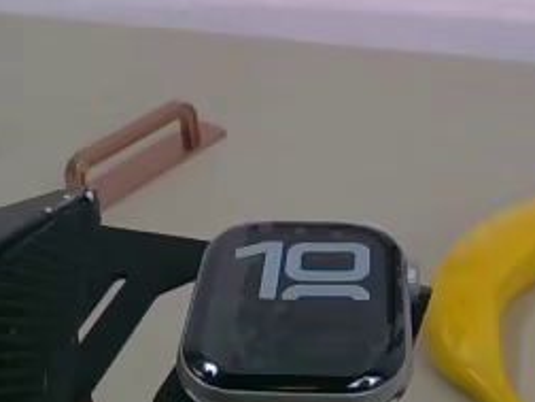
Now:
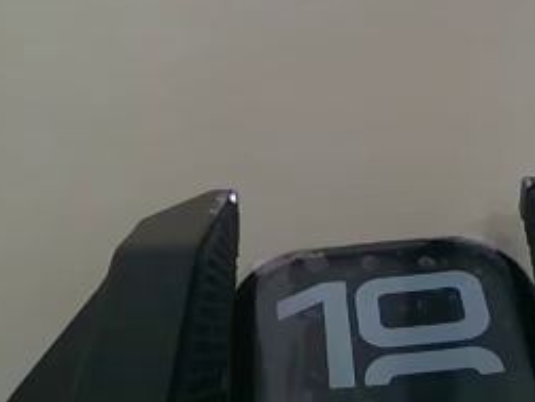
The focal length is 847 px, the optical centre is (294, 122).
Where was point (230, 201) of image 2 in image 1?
on the gripper
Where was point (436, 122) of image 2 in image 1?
out of view
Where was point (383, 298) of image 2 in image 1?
on the gripper
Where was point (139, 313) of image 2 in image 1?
on the gripper
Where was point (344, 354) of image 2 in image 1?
moved
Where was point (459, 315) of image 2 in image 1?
on the gripper
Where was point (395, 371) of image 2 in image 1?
moved
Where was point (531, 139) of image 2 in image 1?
out of view
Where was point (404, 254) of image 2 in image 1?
on the gripper
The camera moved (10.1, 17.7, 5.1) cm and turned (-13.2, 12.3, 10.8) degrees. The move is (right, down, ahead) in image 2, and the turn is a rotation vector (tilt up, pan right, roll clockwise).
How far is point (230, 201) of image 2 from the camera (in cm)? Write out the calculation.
In image 1: it moves with the camera, so can't triangulate
Estimated depth ≈ 10.1 cm
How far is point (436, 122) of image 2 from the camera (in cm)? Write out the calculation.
In image 1: out of view, so can't triangulate
Estimated depth ≈ 13.0 cm
